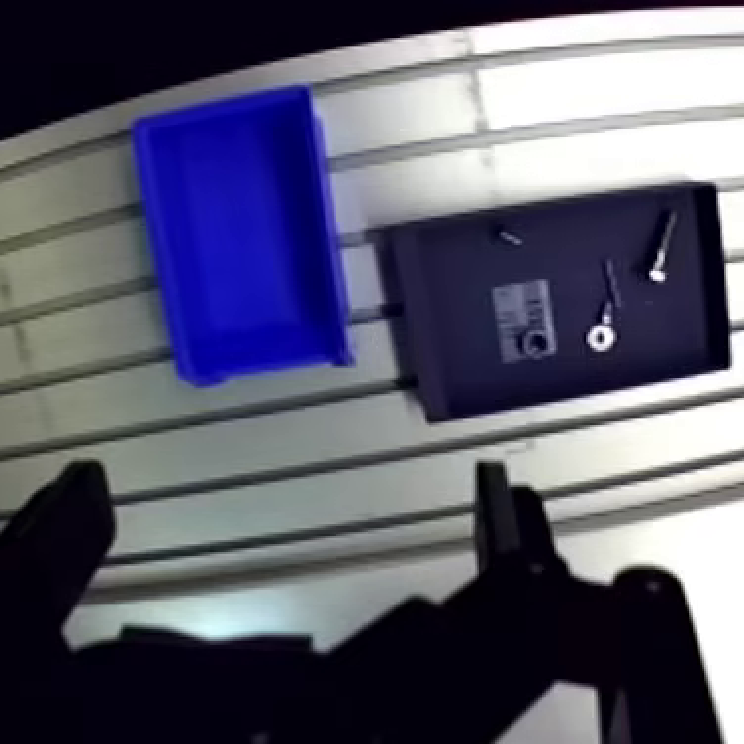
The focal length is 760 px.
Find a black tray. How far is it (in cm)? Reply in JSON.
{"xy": [479, 260], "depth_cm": 47.9}
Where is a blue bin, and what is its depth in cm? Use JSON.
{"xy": [230, 153], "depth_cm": 45.6}
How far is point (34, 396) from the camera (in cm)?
50.2
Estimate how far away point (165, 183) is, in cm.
41.8
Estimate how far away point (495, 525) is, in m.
0.139
